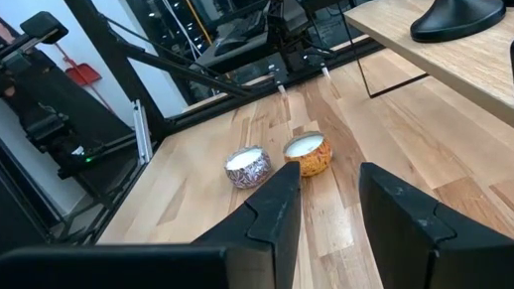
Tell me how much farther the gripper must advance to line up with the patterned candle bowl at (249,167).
Approximately 28.3 centimetres
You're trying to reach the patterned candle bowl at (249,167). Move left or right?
Left
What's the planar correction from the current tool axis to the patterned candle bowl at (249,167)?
8.6 centimetres left, 15.4 centimetres down
